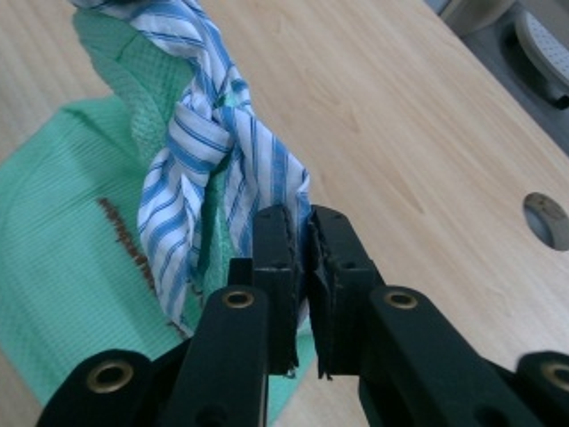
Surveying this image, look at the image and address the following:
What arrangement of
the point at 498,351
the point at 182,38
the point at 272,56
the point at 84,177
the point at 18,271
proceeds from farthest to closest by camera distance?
1. the point at 272,56
2. the point at 498,351
3. the point at 84,177
4. the point at 18,271
5. the point at 182,38

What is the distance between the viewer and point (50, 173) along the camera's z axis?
185mm

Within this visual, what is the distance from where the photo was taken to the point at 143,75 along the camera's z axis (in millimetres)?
128

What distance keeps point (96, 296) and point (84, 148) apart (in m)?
0.079

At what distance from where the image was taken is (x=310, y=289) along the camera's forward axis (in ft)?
0.291

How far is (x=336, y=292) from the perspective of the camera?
72mm

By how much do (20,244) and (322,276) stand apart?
6.05 inches

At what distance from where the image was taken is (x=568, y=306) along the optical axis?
0.896 ft

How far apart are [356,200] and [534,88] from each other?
5.319 ft

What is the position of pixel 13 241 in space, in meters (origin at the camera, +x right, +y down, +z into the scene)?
(-0.122, 0.012, 0.166)

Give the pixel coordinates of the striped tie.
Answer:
(212, 150)

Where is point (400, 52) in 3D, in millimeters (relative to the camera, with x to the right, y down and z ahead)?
(100, -138, 336)

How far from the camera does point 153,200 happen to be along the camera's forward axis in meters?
0.100

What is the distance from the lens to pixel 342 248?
7.9 centimetres

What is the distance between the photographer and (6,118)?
0.191 metres

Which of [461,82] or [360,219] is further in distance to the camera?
[461,82]

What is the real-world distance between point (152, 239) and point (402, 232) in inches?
7.41

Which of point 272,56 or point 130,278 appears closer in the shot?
point 130,278
